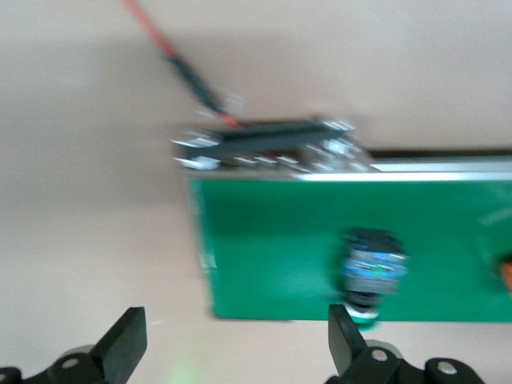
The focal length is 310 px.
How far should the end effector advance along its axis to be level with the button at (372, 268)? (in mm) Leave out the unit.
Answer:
72
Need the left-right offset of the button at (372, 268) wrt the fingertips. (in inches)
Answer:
right 3.8
